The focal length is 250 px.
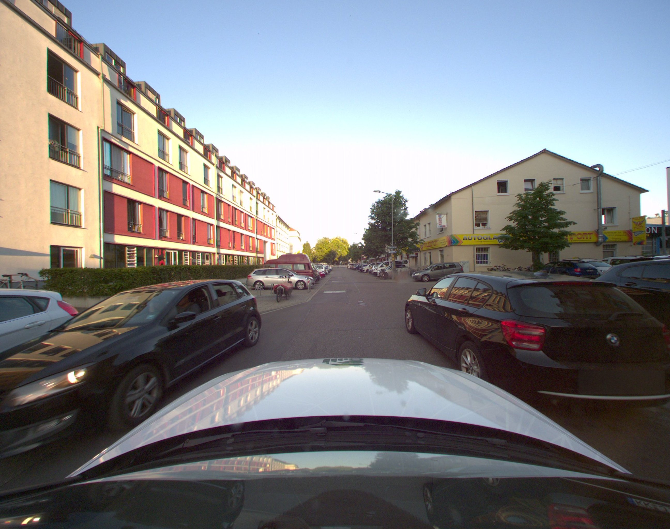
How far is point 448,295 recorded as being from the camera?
3984 millimetres

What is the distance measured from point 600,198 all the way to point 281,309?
102 feet

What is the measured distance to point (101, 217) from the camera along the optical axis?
1647cm

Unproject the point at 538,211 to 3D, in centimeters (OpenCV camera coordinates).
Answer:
(1569, -403, 1975)

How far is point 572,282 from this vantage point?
267 centimetres

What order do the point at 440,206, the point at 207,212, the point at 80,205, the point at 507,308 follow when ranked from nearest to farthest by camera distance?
the point at 507,308 → the point at 80,205 → the point at 440,206 → the point at 207,212

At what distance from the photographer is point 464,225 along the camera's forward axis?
78.6 ft

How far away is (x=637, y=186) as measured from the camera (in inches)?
929

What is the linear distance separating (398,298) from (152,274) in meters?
11.5

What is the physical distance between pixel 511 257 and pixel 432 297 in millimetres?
24540

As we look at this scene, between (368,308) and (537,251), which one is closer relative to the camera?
(368,308)

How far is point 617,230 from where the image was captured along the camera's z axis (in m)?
23.8

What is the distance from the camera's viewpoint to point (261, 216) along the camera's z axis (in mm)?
49228

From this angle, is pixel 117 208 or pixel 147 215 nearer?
pixel 117 208

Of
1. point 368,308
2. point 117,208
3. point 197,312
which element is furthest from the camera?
point 117,208

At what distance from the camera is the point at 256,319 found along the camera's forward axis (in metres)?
5.22

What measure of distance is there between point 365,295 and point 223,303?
800cm

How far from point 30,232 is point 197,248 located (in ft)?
48.3

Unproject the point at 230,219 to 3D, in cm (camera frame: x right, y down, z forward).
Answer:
(-1554, -604, 3567)

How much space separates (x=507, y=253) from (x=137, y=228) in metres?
32.1

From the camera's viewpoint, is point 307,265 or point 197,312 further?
point 307,265

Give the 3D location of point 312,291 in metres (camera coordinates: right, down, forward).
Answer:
(-1.66, 1.72, 15.22)

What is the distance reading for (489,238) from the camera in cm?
2378
